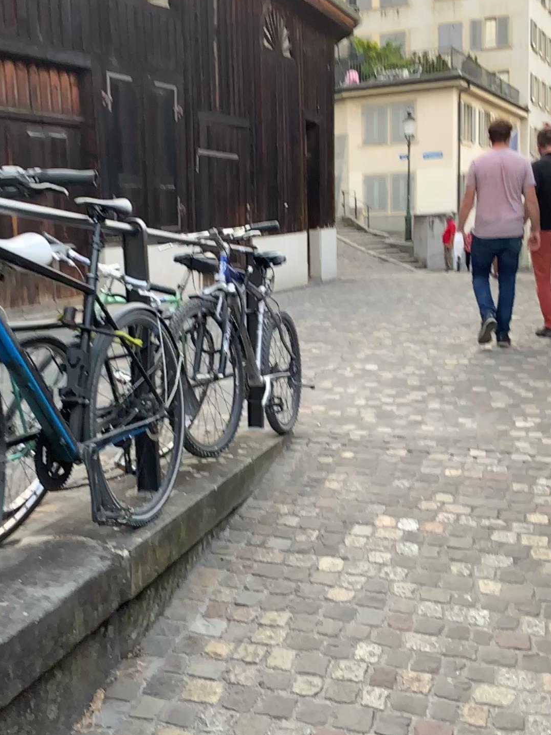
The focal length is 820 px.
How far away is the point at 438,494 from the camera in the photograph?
3.61 metres

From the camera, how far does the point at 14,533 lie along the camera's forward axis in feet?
7.86

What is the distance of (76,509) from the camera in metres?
2.70

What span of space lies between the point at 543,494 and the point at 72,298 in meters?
2.24

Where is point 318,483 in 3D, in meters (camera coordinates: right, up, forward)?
(0.20, -0.53, 3.79)

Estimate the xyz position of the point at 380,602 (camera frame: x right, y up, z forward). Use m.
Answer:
(0.35, -0.78, 2.75)

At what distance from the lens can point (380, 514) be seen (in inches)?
135

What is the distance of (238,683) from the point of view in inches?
92.4

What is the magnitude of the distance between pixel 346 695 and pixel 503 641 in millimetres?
553

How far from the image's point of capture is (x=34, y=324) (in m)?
2.31

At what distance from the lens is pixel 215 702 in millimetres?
2268

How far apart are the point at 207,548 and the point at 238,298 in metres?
1.34

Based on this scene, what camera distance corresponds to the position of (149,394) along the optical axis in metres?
2.76

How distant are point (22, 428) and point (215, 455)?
56.8 inches

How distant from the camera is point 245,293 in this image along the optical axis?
4043 mm

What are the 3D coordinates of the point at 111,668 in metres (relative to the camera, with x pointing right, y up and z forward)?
(-0.49, -0.89, 2.43)
